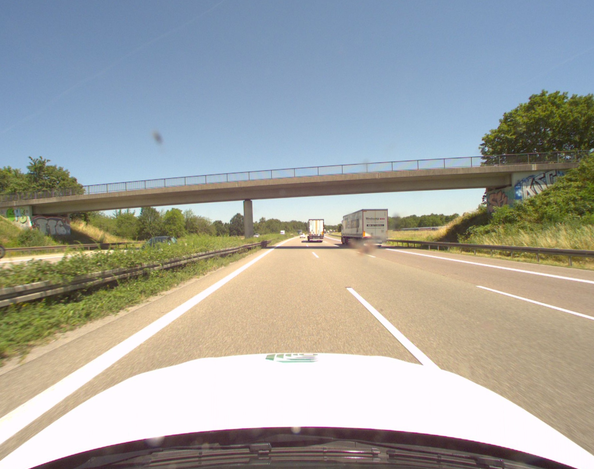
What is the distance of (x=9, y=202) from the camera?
37.1 metres

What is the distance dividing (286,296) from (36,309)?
487cm

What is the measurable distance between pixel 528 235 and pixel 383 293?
63.3 ft

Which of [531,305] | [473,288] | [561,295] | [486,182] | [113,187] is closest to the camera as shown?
[531,305]

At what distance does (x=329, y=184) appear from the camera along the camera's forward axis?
111 ft

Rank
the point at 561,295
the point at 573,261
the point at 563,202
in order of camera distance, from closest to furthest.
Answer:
the point at 561,295, the point at 573,261, the point at 563,202

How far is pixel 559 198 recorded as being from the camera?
81.2 ft

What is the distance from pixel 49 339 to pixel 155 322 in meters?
1.48

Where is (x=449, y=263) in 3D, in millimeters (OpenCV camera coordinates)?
(7457, 1410, 16039)

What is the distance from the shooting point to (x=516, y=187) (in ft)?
98.3

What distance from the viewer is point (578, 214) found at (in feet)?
77.3

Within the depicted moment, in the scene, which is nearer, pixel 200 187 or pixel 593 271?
pixel 593 271

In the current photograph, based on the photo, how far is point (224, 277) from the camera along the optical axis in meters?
11.3

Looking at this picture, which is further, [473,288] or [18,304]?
[473,288]

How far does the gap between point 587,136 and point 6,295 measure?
48.3 m

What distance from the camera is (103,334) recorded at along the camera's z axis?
4.86 m

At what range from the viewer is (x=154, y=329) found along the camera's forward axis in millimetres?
5124

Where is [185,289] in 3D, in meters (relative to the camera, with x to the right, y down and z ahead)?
(-3.13, 1.52, 8.95)

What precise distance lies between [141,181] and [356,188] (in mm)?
23367

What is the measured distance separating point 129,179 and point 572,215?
126 ft

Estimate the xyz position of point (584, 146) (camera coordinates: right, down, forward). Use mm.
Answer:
(30354, -9179, 34913)

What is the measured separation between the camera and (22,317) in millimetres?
5043

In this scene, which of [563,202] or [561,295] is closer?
[561,295]
